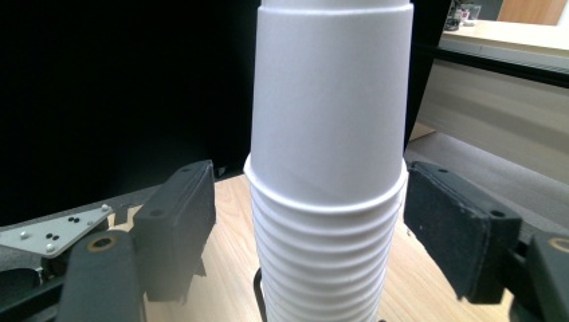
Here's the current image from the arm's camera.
Operator: Tell me how far into the scene pixel (306, 307) sits, measured from the camera. In cm, please. Just the number.
Robot: 17.2
Operator: Measure how far pixel (316, 28) and pixel (306, 307) are from each other. In cm, please. Just the number.
Robot: 15.0
Operator: Could you tell me how far apart pixel (271, 144) and pixel (289, 256) really are? In cm, please. Just the number.
Robot: 6.2
